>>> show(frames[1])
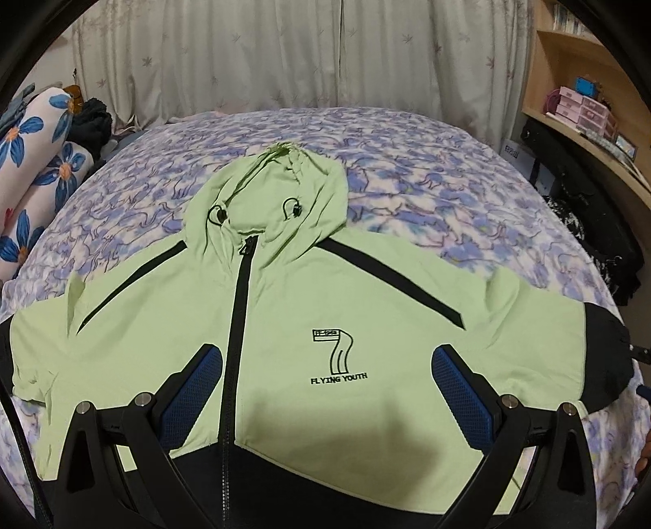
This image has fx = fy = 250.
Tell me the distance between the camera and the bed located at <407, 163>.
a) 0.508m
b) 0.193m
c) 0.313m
a
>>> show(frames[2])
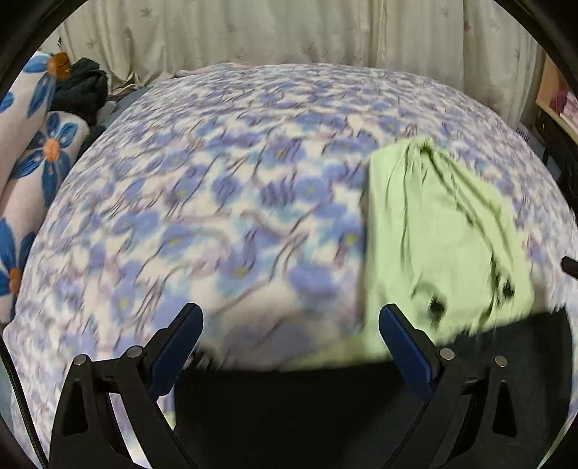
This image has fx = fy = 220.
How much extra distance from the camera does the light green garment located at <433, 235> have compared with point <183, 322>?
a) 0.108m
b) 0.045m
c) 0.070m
a
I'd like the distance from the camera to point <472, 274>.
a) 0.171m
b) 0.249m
a
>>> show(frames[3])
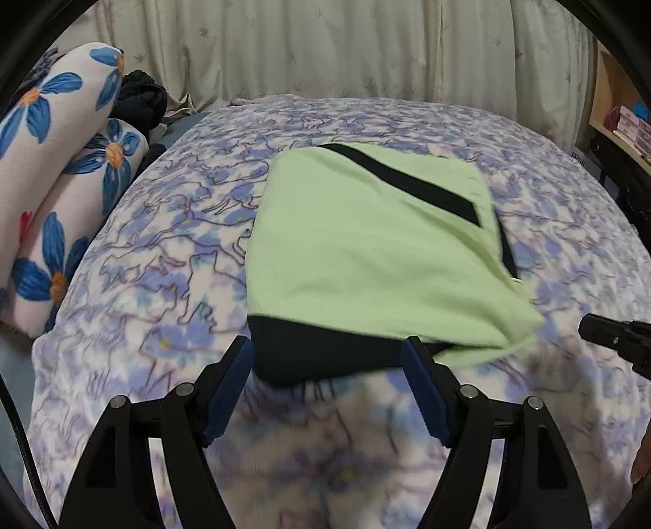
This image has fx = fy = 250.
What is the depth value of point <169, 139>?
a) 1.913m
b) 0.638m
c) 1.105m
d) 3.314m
b
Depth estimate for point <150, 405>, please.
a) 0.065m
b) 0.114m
a
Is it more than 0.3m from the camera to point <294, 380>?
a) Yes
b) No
b
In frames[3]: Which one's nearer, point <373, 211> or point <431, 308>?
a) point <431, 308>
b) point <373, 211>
a
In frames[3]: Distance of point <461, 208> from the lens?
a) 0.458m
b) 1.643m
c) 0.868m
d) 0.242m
d
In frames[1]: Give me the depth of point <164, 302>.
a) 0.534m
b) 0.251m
b
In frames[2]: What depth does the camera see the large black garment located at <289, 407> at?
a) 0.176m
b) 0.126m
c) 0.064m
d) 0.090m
b
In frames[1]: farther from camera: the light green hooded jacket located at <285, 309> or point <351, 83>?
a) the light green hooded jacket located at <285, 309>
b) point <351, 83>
b
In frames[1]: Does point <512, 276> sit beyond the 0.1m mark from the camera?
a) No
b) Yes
b
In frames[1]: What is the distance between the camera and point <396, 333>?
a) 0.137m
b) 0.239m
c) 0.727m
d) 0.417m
b
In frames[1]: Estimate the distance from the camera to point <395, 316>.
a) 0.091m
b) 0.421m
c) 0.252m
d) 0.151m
c
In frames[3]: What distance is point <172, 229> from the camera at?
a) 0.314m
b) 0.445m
a
